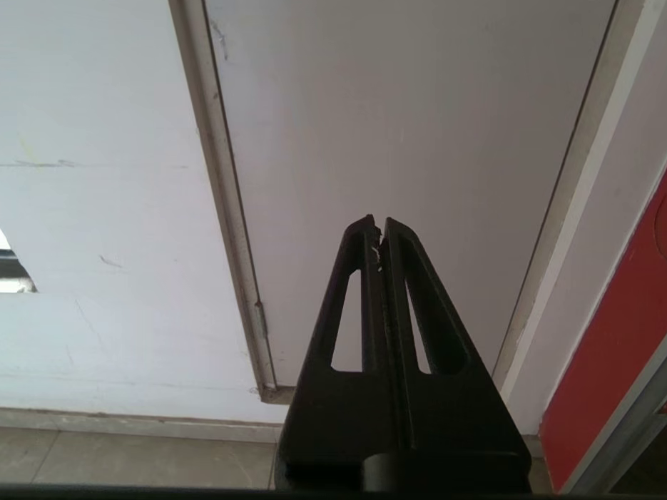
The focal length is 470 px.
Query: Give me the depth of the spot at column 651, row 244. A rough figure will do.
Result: 25 inches
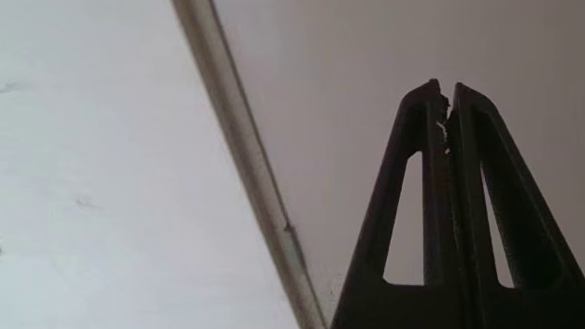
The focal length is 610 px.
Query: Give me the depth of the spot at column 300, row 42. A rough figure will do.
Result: 28 inches
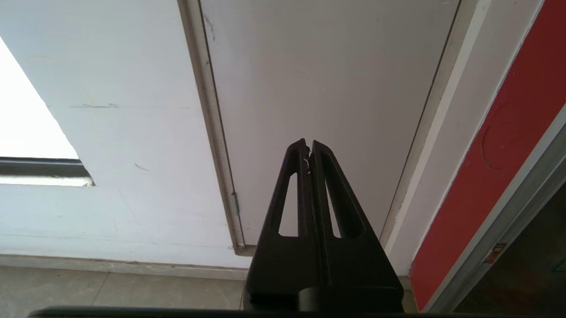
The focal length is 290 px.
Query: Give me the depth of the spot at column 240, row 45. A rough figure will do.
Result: 24 inches
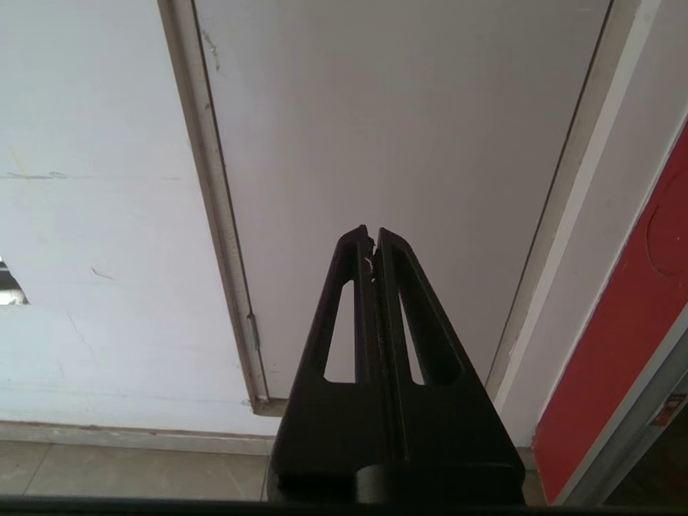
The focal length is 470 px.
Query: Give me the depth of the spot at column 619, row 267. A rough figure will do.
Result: 28 inches
